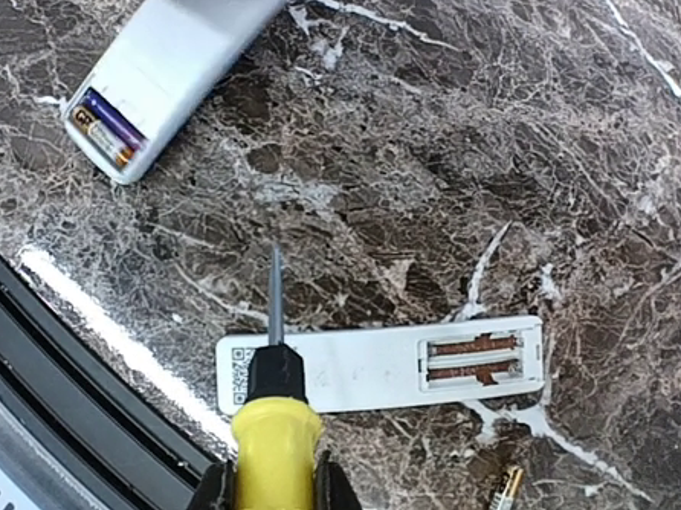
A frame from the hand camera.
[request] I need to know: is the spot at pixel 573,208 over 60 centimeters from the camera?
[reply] nope
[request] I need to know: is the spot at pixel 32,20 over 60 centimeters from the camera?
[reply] nope
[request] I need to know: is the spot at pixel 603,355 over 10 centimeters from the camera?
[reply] yep
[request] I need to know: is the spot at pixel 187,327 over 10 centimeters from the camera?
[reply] yep
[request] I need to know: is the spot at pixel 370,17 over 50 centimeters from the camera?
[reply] nope
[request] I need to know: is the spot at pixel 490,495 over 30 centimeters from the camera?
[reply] nope
